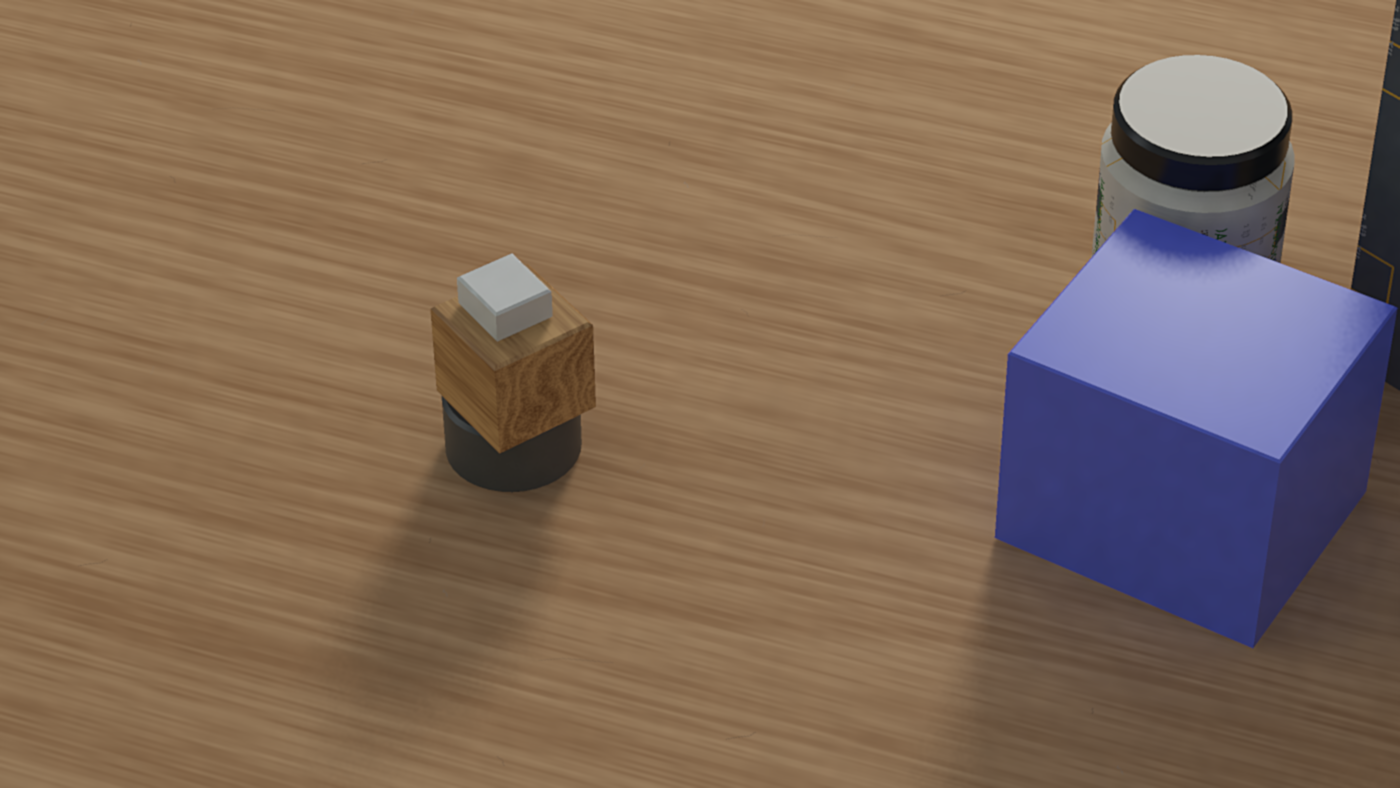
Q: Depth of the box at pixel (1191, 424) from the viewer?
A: 106.2cm.
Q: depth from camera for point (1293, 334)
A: 109.3cm.
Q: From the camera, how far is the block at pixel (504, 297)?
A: 111.6cm.
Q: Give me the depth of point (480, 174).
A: 128.9cm.
